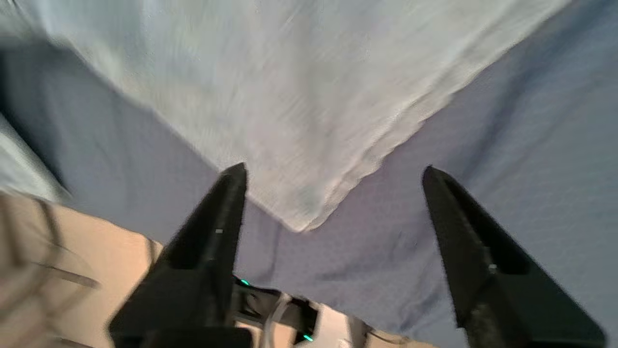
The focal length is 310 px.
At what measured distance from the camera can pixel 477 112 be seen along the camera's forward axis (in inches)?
6.22

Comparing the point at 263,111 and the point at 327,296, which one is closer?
the point at 263,111

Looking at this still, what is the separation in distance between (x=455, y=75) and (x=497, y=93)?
0.080ft

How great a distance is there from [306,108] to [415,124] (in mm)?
59

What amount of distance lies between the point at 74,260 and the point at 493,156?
1.489 metres

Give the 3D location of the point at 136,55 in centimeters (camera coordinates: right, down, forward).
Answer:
(-9.7, -6.6, 17.0)

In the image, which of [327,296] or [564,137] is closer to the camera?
[564,137]

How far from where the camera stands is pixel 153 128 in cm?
19.5

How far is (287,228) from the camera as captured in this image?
0.199 metres

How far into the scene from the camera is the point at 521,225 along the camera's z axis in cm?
17.7

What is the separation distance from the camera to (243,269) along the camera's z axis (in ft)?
0.803

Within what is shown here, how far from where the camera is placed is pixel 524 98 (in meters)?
0.151

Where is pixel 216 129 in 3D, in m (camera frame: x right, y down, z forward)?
(-0.054, -0.026, 0.176)

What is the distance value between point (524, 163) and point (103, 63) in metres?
0.242

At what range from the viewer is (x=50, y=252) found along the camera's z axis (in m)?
1.203

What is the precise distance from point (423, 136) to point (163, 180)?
6.83 inches

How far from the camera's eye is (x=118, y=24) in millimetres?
165

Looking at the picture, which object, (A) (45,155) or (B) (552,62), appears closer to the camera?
(B) (552,62)

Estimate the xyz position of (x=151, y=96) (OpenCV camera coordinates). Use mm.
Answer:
(-95, -46, 181)

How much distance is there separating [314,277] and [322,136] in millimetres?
105

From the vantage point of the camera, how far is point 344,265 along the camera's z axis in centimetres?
20.3
